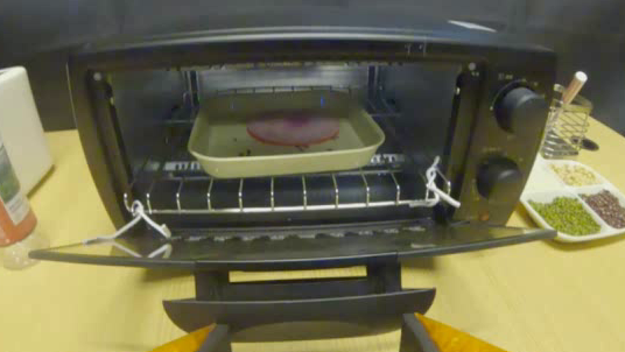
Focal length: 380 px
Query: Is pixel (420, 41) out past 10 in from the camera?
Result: no
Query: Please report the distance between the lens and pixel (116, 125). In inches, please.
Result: 9.6 in
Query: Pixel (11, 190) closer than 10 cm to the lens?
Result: no
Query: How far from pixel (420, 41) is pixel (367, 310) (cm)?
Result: 18.1 cm
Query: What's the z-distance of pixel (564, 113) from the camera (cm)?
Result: 44.2 cm
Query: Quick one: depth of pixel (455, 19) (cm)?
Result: 52.2 cm
